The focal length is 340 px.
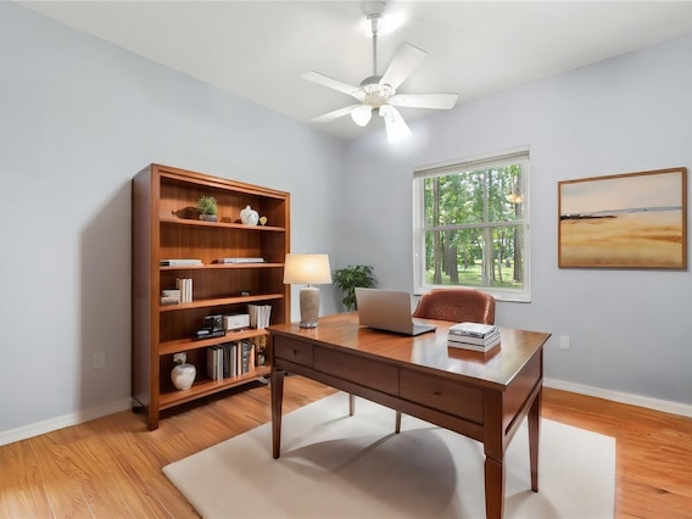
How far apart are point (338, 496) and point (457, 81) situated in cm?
330

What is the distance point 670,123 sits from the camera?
2.56 m

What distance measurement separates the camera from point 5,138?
2.19 m

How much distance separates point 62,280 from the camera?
7.91 feet

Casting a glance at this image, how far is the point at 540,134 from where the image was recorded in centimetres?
314

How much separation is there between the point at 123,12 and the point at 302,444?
3.06 m

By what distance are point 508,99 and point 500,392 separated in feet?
10.2

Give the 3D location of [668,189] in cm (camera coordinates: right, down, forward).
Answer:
(241, -52, 257)

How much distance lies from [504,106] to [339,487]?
344cm

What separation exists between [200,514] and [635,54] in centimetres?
419

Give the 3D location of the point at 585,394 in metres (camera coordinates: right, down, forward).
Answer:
(2.03, 1.14, 2.92)

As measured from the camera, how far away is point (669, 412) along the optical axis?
256 cm

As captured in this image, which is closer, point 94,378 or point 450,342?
point 450,342

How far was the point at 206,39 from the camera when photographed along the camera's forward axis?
2592mm

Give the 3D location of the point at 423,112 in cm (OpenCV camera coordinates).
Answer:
(85, -161, 377)

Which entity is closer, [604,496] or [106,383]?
[604,496]

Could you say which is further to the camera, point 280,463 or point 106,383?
point 106,383

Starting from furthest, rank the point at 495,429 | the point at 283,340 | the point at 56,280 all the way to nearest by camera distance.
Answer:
the point at 56,280 > the point at 283,340 > the point at 495,429

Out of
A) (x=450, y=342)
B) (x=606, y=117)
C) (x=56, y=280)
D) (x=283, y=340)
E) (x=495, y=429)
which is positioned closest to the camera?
(x=495, y=429)

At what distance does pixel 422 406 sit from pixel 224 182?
2.34 m

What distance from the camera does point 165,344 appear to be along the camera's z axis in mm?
2669

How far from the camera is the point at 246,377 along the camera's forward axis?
3.01m

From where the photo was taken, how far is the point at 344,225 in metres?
4.63
